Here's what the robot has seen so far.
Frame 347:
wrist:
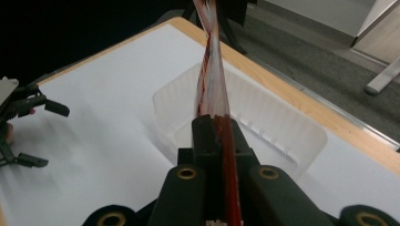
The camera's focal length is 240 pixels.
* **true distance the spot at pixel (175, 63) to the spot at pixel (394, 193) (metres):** 0.46
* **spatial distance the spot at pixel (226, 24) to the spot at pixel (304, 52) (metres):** 0.55
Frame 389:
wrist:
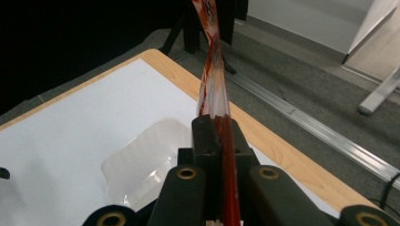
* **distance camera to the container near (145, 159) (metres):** 0.38
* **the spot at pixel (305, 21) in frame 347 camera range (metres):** 1.77
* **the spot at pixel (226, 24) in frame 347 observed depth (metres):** 1.55
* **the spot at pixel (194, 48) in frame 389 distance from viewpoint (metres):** 1.72
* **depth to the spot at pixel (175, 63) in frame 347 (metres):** 0.56
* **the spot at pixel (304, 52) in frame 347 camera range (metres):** 1.62
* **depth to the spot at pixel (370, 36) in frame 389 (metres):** 1.78
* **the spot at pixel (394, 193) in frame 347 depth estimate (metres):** 0.37
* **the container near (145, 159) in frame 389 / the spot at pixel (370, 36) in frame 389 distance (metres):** 2.02
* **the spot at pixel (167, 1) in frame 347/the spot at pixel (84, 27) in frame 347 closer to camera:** spot at pixel (84, 27) in frame 347
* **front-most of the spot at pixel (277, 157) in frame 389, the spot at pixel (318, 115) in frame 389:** spot at pixel (277, 157) in frame 389
